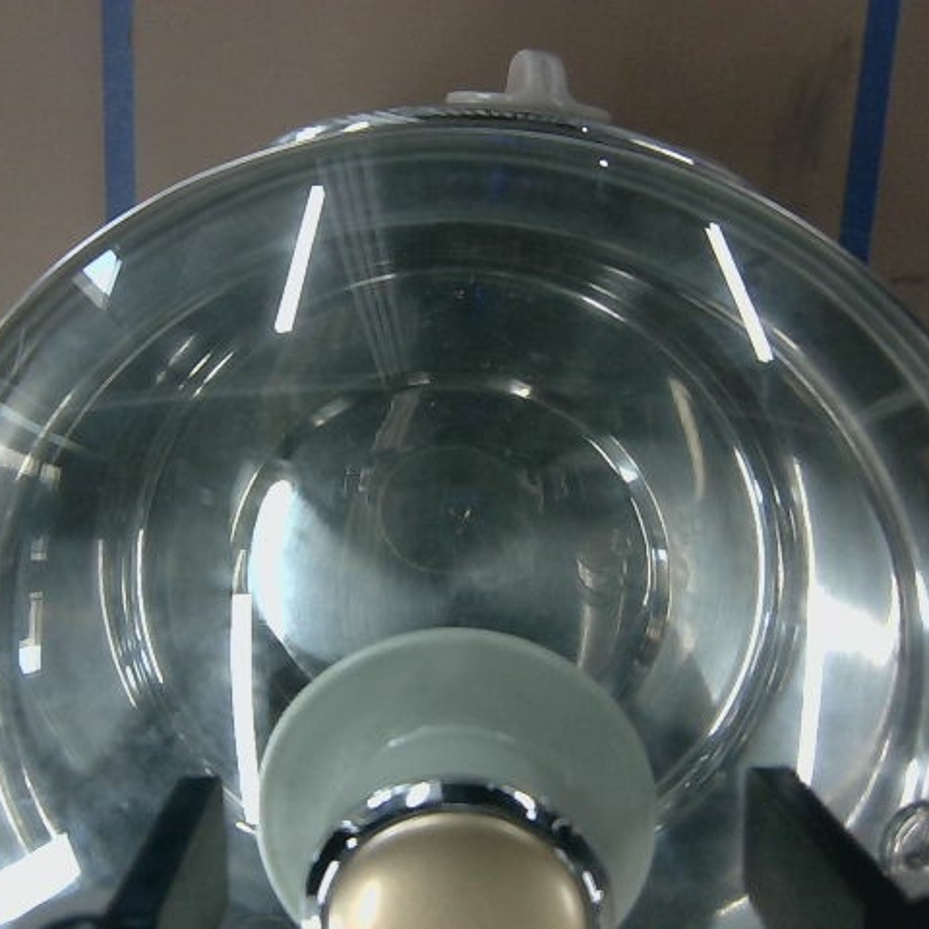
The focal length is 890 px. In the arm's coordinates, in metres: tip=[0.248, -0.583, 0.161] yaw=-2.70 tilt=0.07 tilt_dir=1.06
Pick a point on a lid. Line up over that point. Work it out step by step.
Lid: pixel (691, 533)
Where the gripper would land: (478, 794)
Offset right in the picture ~ 0.057 m
Offset up in the picture ~ 0.029 m
Picture right, in the arm's axes = (cos(yaw), sin(yaw)) = (cos(-2.70), sin(-2.70)) = (-0.904, -0.427)
Picture up, in the arm's axes = (-sin(yaw), cos(yaw)) = (0.427, -0.904)
Move = offset right * picture right + offset up * picture up = 0.057 * (-0.904, -0.427) + 0.029 * (0.427, -0.904) = (-0.039, -0.051) m
Target = tip + move = (0.248, -0.583) + (-0.039, -0.051) = (0.209, -0.634) m
Distance to move = sqrt((-0.039)**2 + (-0.051)**2) = 0.064 m
Already lined up (within 0.02 m)? 0.064 >= 0.02, so no
